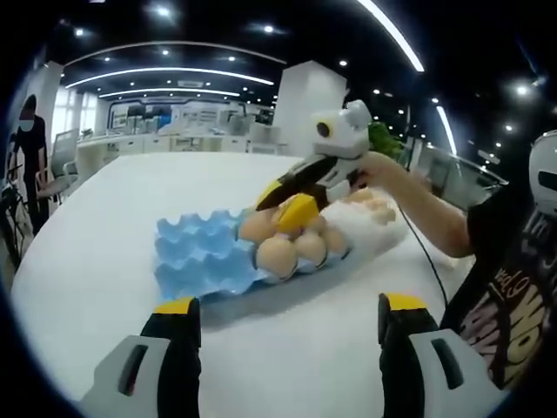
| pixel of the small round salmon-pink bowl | No small round salmon-pink bowl in this image. |
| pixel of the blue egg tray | (196, 257) |
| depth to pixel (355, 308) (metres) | 0.176 |
